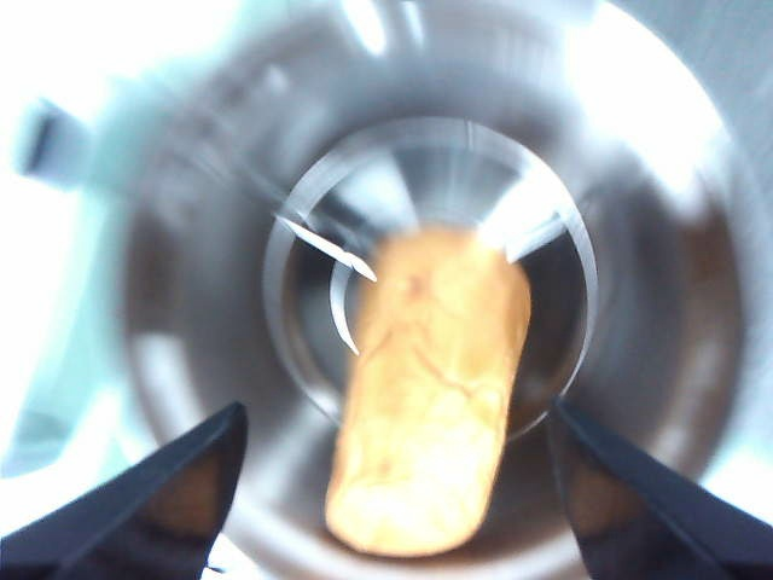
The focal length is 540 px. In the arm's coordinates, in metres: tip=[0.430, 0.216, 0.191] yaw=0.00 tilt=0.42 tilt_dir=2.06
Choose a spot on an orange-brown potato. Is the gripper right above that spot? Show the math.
Orange-brown potato: pixel (429, 400)
Going straight down, the gripper lands at: (415, 401)
Gap right in the image ≈ 0.004 m
Gap up in the image ≈ 0.000 m
Image right, in the arm's axes = (cos(yaw), sin(yaw)) = (cos(0.00), sin(0.00)) = (1.000, 0.000)
Image up, in the arm's axes = (-sin(yaw), cos(yaw)) = (0.000, 1.000)
Move = gap right * image right + gap up * image up = 0.004 * (1.000, 0.000) + 0.000 * (0.000, 1.000) = (0.004, 0.000) m
New position = tip + move = (0.430, 0.216) + (0.004, 0.000) = (0.434, 0.216) m
Length of the move = sqrt(0.004^2 + 0.000^2) = 0.004 m
Lined up (within 0.02 m)? 0.004 < 0.02, so yes
